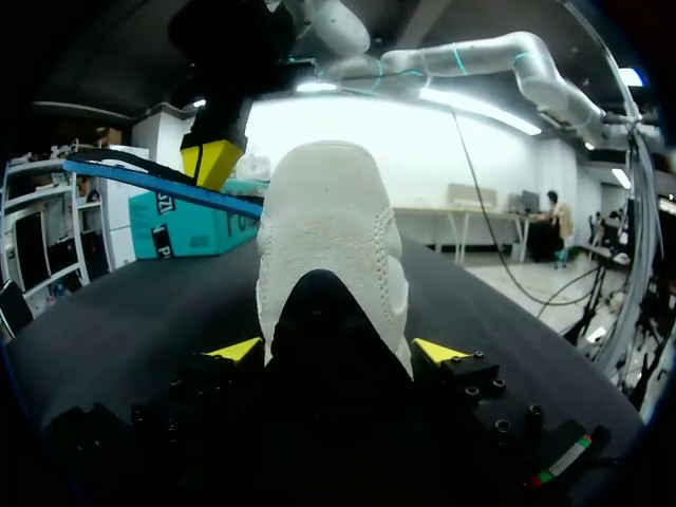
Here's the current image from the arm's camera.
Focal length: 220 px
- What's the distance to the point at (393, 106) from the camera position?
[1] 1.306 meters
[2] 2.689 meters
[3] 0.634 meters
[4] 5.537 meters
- 2
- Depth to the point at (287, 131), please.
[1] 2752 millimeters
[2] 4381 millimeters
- 1
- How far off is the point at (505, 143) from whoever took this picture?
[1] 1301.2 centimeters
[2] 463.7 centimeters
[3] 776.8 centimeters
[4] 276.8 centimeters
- 4
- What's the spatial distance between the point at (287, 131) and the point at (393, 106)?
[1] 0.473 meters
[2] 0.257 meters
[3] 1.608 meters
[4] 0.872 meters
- 3
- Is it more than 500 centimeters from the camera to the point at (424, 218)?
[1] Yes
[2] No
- 2
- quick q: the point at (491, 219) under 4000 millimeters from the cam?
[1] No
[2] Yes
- 2
